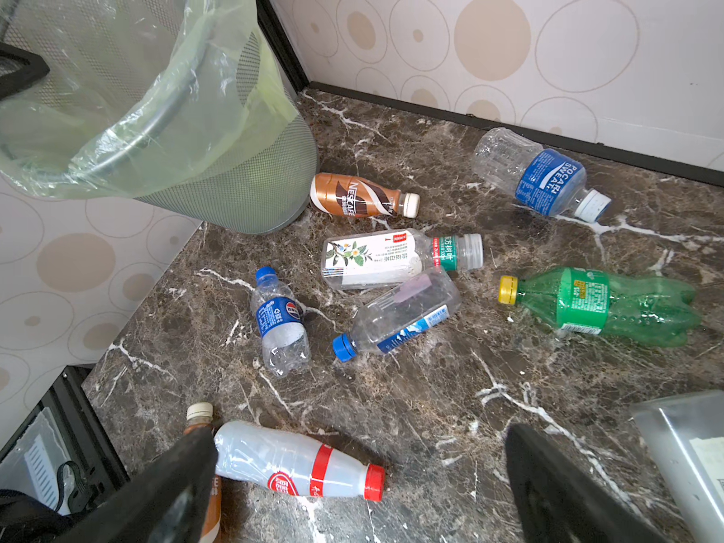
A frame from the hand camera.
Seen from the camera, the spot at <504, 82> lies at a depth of 44 centimetres.
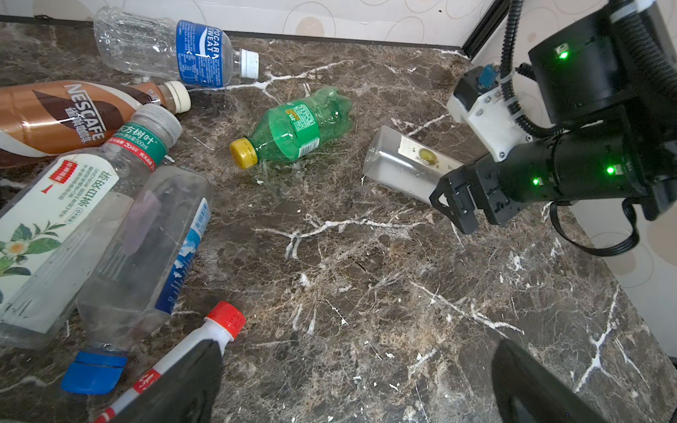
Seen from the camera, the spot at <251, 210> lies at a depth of 32 centimetres.
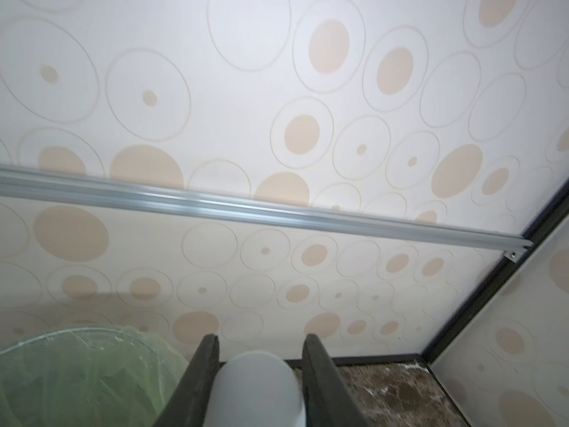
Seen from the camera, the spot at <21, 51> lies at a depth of 24 centimetres.
